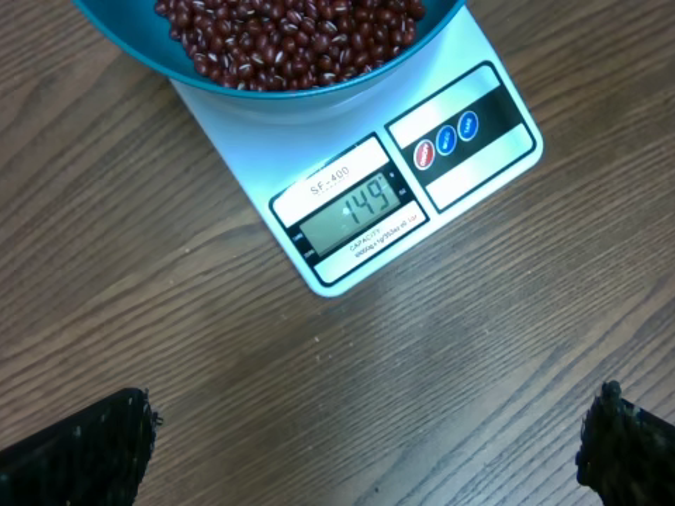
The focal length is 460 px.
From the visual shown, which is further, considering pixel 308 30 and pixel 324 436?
pixel 324 436

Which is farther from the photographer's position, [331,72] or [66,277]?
[66,277]

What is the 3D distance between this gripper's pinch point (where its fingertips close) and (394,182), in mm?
168

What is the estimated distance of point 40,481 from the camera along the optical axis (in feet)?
0.227

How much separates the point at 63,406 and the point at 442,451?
216 mm

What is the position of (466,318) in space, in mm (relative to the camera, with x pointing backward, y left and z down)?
(-262, -76, 38)

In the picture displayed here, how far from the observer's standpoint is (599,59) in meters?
0.261

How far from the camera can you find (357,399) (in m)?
0.263

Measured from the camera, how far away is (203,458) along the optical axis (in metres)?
0.265

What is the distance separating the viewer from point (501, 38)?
26.2 cm

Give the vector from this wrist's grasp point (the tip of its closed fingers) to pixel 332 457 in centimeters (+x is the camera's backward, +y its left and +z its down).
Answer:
(-16.9, 1.0, 8.4)

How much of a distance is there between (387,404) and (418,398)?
18mm

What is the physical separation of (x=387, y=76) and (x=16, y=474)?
0.222 meters

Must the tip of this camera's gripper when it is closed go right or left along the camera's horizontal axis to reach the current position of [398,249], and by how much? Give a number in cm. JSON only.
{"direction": "right", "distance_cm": 2.7}

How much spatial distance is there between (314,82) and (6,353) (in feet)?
0.745

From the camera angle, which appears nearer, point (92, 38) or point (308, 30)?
point (308, 30)

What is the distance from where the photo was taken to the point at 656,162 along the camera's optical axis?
0.853ft

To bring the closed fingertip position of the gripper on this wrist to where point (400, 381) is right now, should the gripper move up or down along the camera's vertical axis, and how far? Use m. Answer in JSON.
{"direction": "down", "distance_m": 0.041}

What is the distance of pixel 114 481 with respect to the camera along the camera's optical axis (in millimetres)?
87

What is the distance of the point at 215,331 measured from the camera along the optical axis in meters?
0.265

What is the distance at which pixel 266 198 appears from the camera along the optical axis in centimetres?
24.3

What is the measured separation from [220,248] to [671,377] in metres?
0.281

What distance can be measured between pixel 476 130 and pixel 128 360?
0.232 meters

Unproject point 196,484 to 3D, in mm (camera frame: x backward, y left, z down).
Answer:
(-265, 80, 132)

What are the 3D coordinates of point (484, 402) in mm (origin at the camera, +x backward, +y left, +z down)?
(-262, -87, 88)
